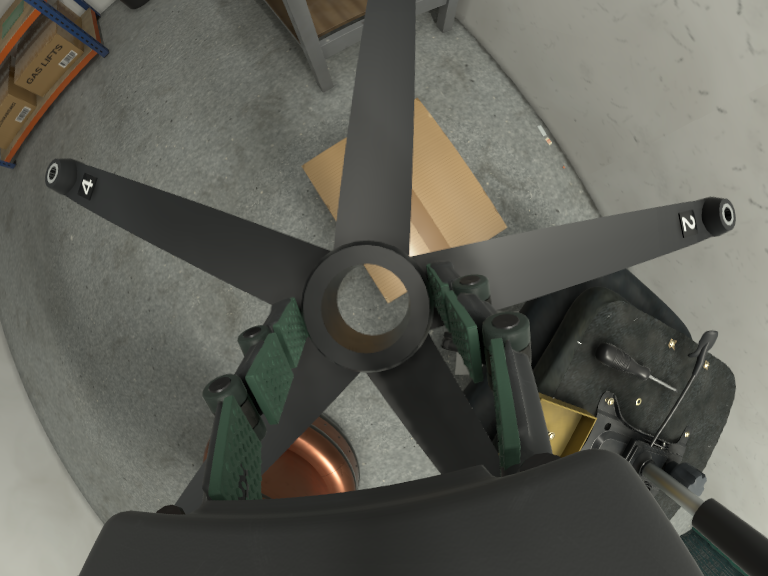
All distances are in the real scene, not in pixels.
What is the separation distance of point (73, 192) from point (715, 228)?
491 mm

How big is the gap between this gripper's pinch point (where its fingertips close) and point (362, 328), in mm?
926

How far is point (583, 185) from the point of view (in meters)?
1.050

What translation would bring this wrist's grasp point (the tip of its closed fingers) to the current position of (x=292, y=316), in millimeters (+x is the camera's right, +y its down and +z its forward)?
(-37, 1, 5)

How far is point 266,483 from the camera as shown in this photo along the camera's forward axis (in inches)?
28.12

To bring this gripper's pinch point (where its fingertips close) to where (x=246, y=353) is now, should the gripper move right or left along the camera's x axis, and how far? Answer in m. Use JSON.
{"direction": "left", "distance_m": 0.048}

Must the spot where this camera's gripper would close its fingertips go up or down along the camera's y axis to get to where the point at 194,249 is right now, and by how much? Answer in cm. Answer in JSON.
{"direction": "up", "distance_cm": 3.8}

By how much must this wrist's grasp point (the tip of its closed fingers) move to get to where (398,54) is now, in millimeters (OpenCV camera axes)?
(19, -163, 21)

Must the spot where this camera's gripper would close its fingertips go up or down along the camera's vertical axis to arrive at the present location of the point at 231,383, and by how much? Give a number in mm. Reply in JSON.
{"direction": "down", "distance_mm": 20}

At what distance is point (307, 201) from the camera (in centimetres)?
107.9

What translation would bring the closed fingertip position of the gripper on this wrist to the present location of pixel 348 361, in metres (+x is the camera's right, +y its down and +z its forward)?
(-0.009, 0.025, 0.013)

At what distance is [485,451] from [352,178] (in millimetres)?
186

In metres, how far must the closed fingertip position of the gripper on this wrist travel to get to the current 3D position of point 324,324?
0.026

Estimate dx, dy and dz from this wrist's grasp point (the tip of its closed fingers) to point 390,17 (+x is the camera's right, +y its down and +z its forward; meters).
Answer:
(0.014, -0.196, 0.019)

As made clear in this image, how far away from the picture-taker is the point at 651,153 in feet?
2.201

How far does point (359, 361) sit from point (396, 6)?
232mm

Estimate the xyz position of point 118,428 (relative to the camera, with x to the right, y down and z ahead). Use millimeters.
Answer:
(-1147, 607, 1133)

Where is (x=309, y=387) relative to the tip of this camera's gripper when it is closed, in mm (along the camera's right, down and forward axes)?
(-35, 46, 32)

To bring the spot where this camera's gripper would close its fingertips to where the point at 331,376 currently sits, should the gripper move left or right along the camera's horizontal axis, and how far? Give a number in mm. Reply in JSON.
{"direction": "left", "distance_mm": 21}

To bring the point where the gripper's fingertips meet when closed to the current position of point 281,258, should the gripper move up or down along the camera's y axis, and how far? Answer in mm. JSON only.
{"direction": "up", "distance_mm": 31}
